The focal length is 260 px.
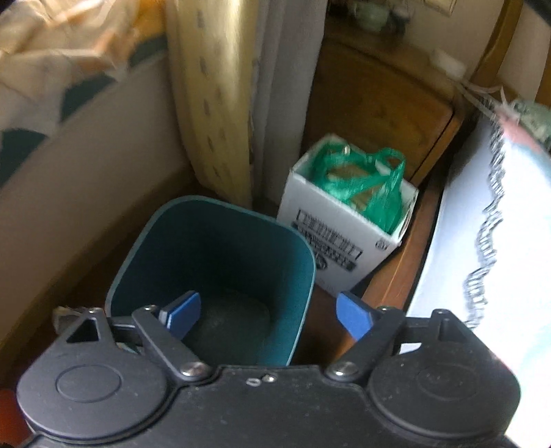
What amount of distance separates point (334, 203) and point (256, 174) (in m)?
0.260

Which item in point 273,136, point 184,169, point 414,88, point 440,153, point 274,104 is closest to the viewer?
point 414,88

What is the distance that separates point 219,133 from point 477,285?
0.457 m

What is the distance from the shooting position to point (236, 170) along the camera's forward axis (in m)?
0.518

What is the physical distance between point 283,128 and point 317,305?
1.292 feet

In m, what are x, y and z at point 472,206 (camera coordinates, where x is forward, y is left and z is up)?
(0.233, -0.237, 0.033)

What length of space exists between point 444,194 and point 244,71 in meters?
0.418

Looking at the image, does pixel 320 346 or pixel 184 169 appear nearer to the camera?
pixel 320 346

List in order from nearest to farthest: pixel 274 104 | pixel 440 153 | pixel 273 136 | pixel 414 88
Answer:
pixel 414 88 → pixel 440 153 → pixel 274 104 → pixel 273 136

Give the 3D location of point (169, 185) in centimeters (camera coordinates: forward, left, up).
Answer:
(63.1, 27.6, 12.8)

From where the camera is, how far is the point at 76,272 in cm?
47.9

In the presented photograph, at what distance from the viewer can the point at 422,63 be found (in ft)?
1.151

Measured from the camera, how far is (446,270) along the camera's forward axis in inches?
8.82

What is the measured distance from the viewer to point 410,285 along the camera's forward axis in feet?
1.073

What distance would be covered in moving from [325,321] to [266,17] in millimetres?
591

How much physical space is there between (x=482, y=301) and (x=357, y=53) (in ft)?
1.328

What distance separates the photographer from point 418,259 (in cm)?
35.0

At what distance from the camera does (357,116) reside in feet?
1.373

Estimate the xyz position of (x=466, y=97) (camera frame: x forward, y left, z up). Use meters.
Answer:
(0.334, -0.376, 0.267)

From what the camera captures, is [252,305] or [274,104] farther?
[252,305]

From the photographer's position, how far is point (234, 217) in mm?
343

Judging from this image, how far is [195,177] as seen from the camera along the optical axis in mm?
695

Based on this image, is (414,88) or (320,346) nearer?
(414,88)
